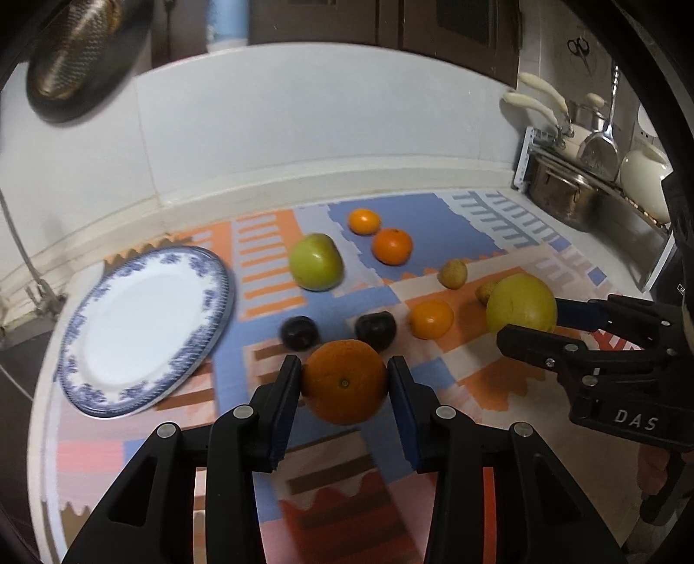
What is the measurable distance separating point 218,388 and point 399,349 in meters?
0.136

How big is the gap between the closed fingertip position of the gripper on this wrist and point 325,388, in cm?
2.7

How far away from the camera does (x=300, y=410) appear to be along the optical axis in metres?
0.159

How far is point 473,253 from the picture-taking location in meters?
0.295

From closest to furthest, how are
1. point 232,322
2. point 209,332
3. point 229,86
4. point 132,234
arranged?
1. point 209,332
2. point 232,322
3. point 229,86
4. point 132,234

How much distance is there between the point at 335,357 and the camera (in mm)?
110

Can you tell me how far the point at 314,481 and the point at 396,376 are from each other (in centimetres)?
8.5

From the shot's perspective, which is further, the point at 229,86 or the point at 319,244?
the point at 229,86

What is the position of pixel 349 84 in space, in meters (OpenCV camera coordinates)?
(0.008, -0.298, 0.292)

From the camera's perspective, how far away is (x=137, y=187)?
0.888 ft

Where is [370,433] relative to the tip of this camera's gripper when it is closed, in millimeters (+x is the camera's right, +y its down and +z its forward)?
(16, 50, 17)

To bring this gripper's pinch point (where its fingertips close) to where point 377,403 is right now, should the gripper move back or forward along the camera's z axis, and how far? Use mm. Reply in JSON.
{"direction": "back", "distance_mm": 22}

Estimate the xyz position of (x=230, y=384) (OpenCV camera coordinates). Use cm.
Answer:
(-8.0, 6.3, 16.9)

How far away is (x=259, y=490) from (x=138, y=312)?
8.15 inches

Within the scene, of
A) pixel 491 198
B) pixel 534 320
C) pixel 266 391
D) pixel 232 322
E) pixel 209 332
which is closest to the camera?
pixel 266 391

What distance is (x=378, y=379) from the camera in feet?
0.359

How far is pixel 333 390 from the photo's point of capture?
10.4 cm

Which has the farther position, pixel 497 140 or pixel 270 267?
pixel 497 140

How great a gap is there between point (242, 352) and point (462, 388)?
16.5cm

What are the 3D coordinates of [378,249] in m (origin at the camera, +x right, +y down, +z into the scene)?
(0.035, -0.045, 0.259)

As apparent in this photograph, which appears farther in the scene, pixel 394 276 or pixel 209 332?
pixel 394 276

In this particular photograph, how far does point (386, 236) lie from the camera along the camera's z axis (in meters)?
0.256

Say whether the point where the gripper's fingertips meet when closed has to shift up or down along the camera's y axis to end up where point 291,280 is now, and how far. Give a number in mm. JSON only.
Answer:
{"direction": "up", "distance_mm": 49}

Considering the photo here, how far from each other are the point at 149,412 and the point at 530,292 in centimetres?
26.6

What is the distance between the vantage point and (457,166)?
1.430 ft

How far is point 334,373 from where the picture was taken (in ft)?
0.349

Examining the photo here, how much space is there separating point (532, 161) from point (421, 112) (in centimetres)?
30.0
